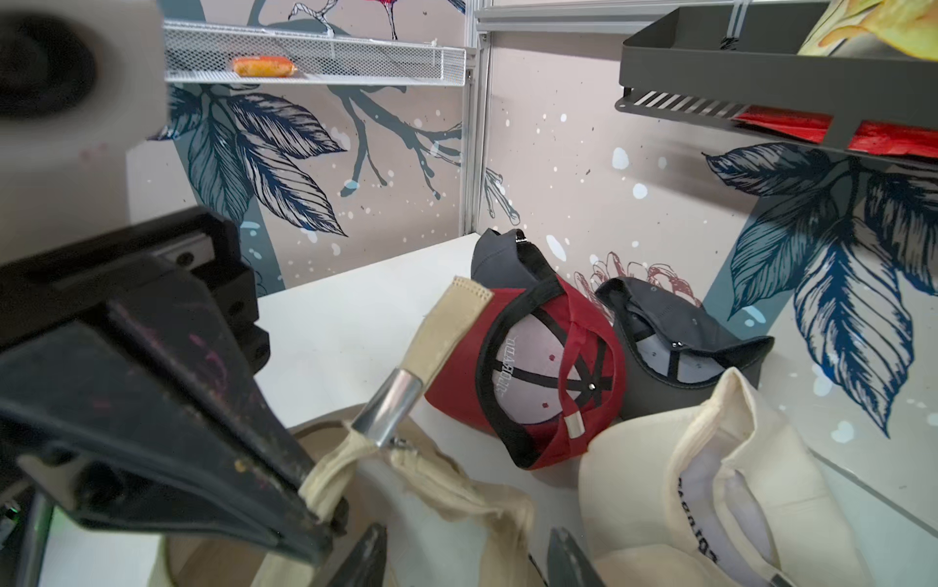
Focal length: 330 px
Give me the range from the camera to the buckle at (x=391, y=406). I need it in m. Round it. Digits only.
0.10
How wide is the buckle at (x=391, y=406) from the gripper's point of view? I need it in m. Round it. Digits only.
0.01
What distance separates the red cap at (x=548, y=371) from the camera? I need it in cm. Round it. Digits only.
47
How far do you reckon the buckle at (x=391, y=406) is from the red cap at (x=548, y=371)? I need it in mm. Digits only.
401
